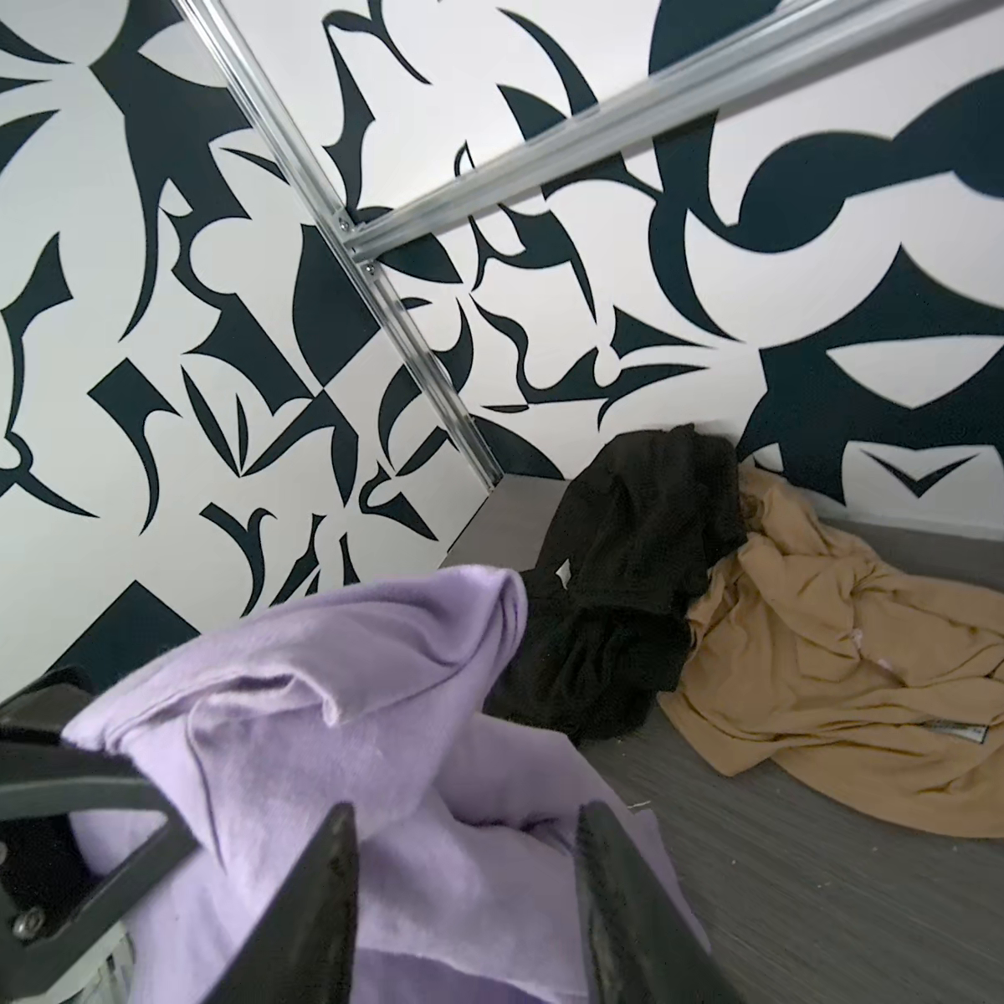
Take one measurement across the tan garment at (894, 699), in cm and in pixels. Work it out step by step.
Real span ≈ 18.2 cm
Opposite edges: (854, 808), (939, 580)
Span in the image = √((939 - 854)² + (808 - 580)²) = 243 px
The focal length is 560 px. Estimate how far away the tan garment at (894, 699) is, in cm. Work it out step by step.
Distance from the camera = focal length × real span / span in the image = 560 × 18.2 / 243 = 41.9 cm
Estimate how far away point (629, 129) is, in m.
0.436
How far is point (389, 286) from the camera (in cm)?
81.4
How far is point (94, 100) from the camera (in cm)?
59.3
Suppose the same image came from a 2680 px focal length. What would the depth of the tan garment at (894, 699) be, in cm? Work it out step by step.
Distance from the camera = focal length × real span / span in the image = 2680 × 18.2 / 243 = 200.7 cm
